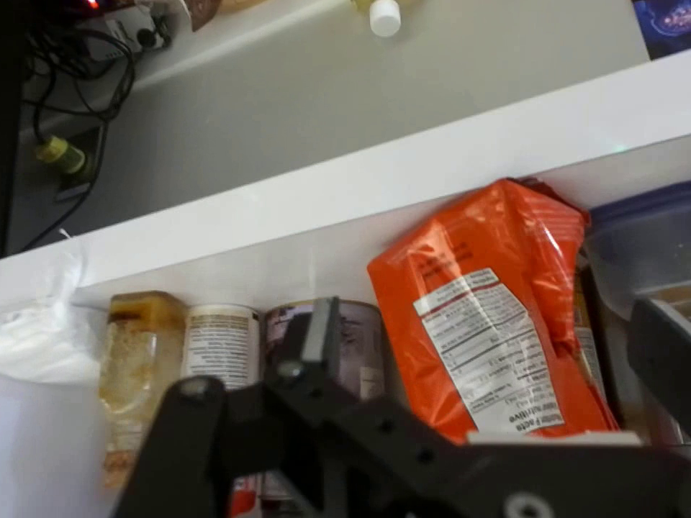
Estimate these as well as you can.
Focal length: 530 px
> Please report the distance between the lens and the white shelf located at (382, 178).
Close to 26.8 cm.
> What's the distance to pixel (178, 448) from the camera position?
That's 9.3 cm.
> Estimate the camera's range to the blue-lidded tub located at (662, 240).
Roughly 24.6 cm from the viewpoint.
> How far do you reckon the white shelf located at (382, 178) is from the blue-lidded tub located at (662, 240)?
Roughly 14.0 cm in a straight line.
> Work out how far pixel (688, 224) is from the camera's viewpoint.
Close to 24.2 cm.
